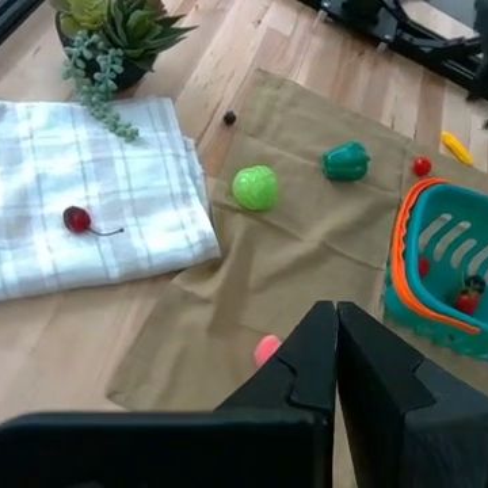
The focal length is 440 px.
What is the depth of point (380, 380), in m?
0.068
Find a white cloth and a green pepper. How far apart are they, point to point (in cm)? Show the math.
White cloth: pixel (3, 161), depth ≈ 39.0 cm
Green pepper: pixel (343, 160), depth ≈ 52.3 cm
Offset in the image plane ≈ 31.8 cm
Depth offset = 52.3 − 39.0 = 13.3 cm
Distance = √(offset in the image plane² + depth offset²) = √(31.8² + 13.3²) = 34.5 cm
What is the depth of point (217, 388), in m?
0.391
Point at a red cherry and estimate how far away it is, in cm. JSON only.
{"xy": [422, 161], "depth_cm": 59.9}
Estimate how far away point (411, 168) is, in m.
0.608
